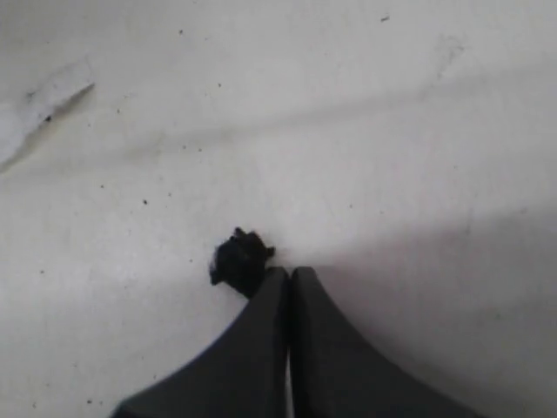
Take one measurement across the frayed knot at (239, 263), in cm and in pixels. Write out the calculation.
Actual size: about 1.8 cm
Edges: (230, 286), (253, 230)
Apparent size = sqrt((253 - 230)^2 + (286 - 230)^2) = 61 px
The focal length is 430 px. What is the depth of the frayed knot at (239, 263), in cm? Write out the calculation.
Depth = focal length * actual size / apparent size = 430 * 1.8 / 61 = 12.7 cm
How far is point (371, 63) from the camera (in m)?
0.143
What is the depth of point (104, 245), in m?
0.134
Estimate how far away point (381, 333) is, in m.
0.127
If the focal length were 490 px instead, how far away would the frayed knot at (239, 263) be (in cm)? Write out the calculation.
Depth = focal length * actual size / apparent size = 490 * 1.8 / 61 = 14.5 cm
